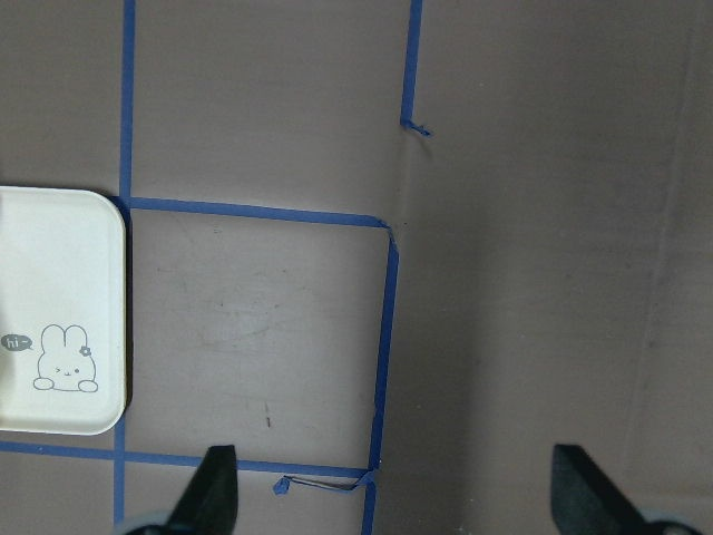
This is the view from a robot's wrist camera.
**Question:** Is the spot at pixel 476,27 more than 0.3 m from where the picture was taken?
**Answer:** Yes

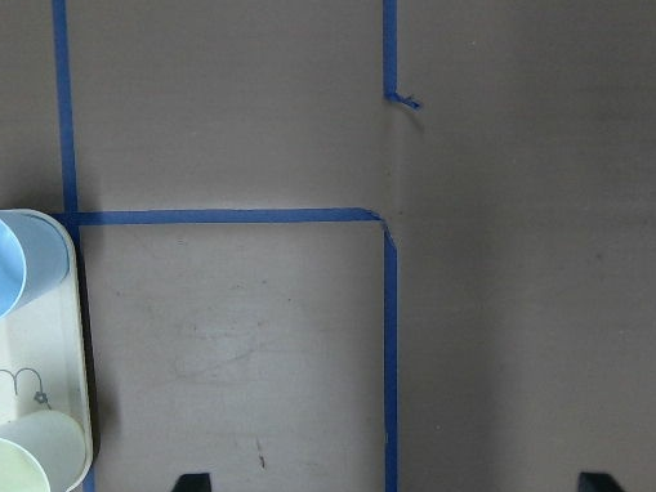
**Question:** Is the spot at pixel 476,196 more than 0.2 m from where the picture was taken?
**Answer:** Yes

